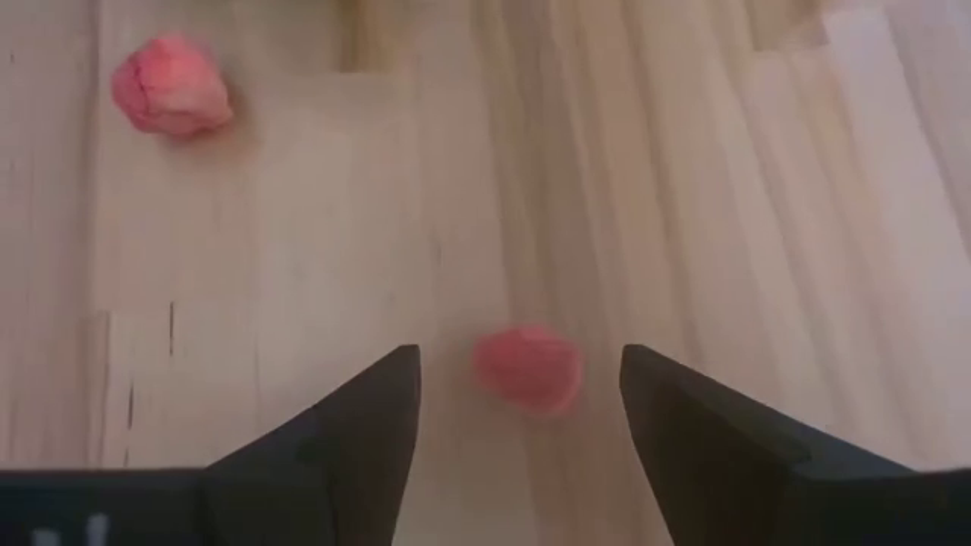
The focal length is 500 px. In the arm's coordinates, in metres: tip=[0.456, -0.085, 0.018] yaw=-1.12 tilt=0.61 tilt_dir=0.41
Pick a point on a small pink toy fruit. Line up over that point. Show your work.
Small pink toy fruit: at (527, 369)
Going straight down, the gripper lands at: (525, 362)
Offset right in the picture ≈ 0.000 m
Offset up in the picture ≈ -0.001 m
Picture right, in the arm's axes = (cos(yaw), sin(yaw)) = (cos(-1.12), sin(-1.12)) = (0.436, -0.900)
Picture up, in the arm's axes = (-sin(yaw), cos(yaw)) = (0.900, 0.436)
Move = offset right × picture right + offset up × picture up = 0.000 × (0.436, -0.900) + (-0.001) × (0.900, 0.436) = (-0.001, 0.000) m
Goal = tip + move = (0.456, -0.085) + (-0.001, 0.000) = (0.455, -0.085) m
Distance to move = √((-0.001)² + 0.000²) = 0.001 m
Lined up before the move (within 0.02 m)? 0.001 < 0.02, so yes
